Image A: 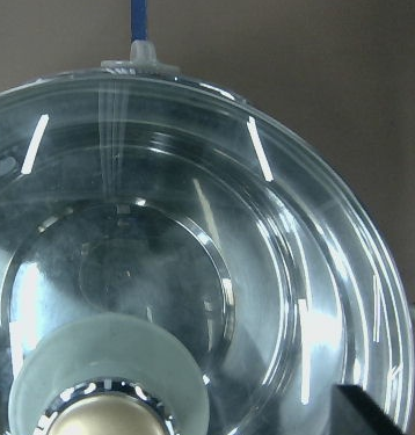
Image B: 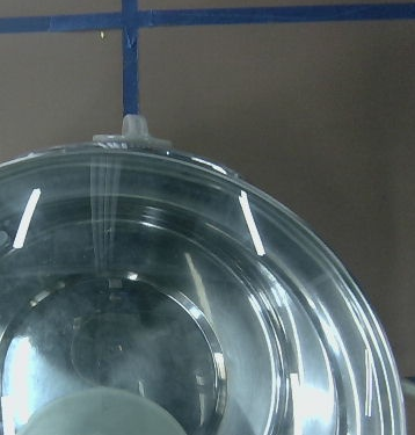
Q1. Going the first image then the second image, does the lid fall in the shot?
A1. yes

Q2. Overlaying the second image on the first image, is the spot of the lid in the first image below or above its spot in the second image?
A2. above

